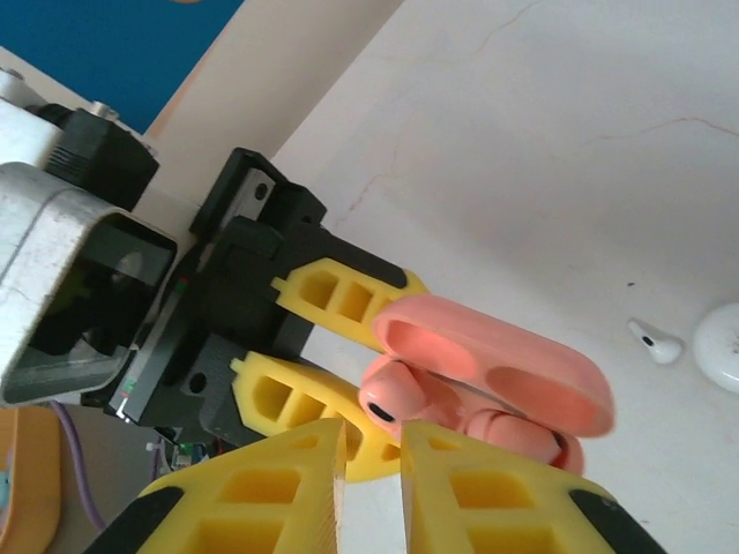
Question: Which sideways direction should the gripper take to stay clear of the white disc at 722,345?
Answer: left

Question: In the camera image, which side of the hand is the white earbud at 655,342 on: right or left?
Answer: right

